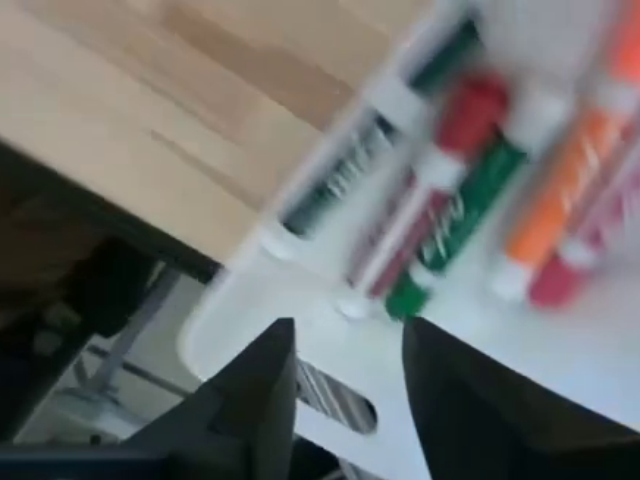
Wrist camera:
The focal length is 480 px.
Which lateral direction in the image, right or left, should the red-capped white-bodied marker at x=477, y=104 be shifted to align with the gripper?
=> left
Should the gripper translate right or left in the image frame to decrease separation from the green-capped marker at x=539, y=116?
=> right
